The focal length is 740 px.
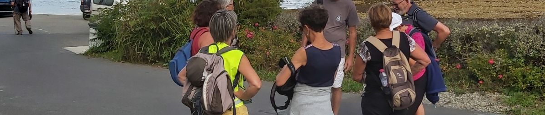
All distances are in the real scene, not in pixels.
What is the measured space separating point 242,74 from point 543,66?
4519 mm

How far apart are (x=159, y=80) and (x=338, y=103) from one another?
4.32m

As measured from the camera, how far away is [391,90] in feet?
15.0

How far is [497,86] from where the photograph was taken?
323 inches

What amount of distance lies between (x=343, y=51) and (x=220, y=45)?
8.47ft

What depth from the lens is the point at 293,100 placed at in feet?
15.1

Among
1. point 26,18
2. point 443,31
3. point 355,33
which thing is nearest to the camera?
point 443,31

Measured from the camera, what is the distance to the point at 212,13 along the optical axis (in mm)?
5054

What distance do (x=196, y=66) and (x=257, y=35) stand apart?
22.8ft

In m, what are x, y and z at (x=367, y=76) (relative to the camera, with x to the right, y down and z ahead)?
(0.62, 0.12, 4.77)

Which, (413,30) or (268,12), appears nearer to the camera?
(413,30)

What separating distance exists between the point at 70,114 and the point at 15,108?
812mm

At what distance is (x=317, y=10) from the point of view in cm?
453

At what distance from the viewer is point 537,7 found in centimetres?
3064

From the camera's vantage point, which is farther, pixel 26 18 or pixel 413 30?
pixel 26 18

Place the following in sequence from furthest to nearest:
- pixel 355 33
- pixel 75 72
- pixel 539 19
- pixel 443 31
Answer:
pixel 75 72 → pixel 539 19 → pixel 355 33 → pixel 443 31

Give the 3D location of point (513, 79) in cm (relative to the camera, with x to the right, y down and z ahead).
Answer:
(263, 24, 794)

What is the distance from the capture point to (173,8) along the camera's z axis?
1204cm

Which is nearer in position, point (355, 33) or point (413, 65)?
point (413, 65)

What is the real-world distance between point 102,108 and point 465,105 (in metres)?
3.94

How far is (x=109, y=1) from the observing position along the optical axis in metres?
20.8

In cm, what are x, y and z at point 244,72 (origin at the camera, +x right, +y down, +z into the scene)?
(-16, 9, 432)

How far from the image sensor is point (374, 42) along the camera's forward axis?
15.2 feet
